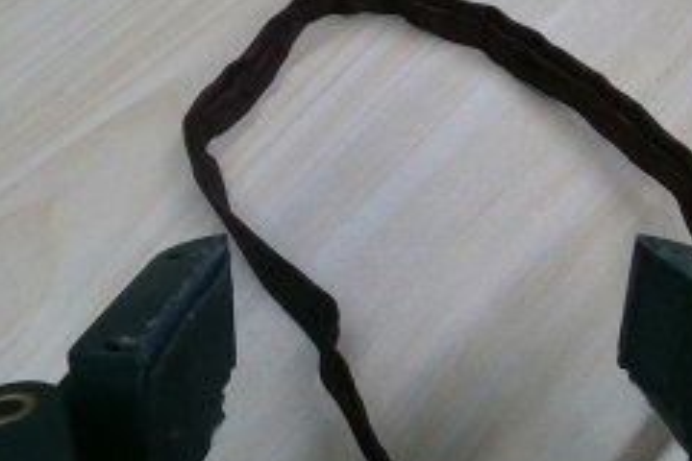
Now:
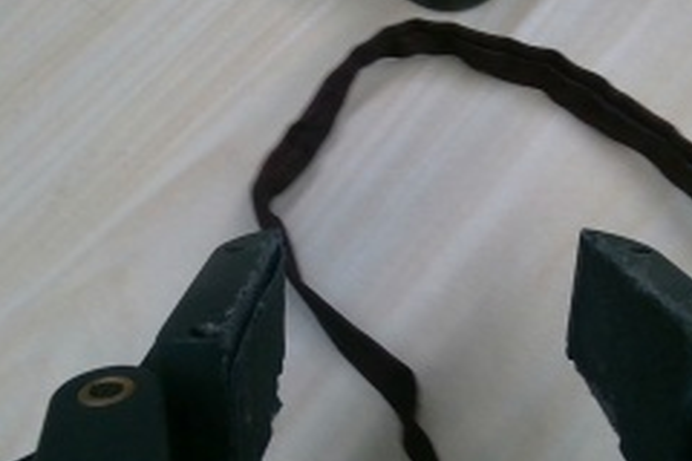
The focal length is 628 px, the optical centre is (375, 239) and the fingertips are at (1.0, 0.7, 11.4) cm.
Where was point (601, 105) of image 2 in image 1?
[537, 62]
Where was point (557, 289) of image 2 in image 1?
[489, 233]
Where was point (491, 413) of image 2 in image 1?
[413, 349]
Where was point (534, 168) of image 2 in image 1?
[471, 120]
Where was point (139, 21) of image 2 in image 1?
out of view
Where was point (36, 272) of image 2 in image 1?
out of view
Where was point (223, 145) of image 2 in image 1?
[164, 89]
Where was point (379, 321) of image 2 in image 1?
[307, 254]
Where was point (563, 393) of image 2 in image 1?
[489, 336]
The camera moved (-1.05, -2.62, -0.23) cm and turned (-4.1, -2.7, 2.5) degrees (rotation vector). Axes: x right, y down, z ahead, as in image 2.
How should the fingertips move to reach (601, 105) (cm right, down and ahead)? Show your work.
Same point in image 1: (537, 62)
Lens distortion: small
Without the rotation = (537, 62) rotated by (4.1, 2.7, -2.5) degrees = (564, 2)
Parallax in y = 2 - 105 = -103 px
Pixels from centre = 2 - 239 = -237 px
Depth = (focal length * move down - pixels from centre * move ahead) / parallax = (628 * (-2.62) - (-237) * (-0.23)) / (-103) = (-1645.36 - 54.51) / (-103) = -1699.87 / (-103) = 16.5 cm
Right of the camera = (x - centre x) * depth / focal length = (601 - 375) * 16.5 / 628 = 5.9 cm
Down from the camera = (y - centre y) * depth / focal length = (105 - 239) * 16.5 / 628 = -3.5 cm
Offset = (right, down, depth) - fingertips = (5.9, -3.5, 16.5) - (1.0, 0.7, 11.4) = (4.9, -4.2, 5.1) cm
Would the fingertips close on that exact spot? no
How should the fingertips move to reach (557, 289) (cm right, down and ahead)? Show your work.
Same point in image 1: (489, 233)
Lens distortion: small
Without the rotation = (489, 233) rotated by (4.1, 2.7, -2.5) degrees = (519, 182)
Parallax in y = 182 - 289 = -107 px
Pixels from centre = 182 - 239 = -57 px
Depth = (focal length * move down - pixels from centre * move ahead) / parallax = (628 * (-2.62) - (-57) * (-0.23)) / (-107) = (-1645.36 - 13.11) / (-107) = -1658.47 / (-107) = 15.5 cm
Right of the camera = (x - centre x) * depth / focal length = (557 - 375) * 15.5 / 628 = 4.5 cm
Down from the camera = (y - centre y) * depth / focal length = (289 - 239) * 15.5 / 628 = 1.2 cm
Offset = (right, down, depth) - fingertips = (4.5, 1.2, 15.5) - (1.0, 0.7, 11.4) = (3.5, 0.5, 4.1) cm
Would the fingertips close on that exact spot? no
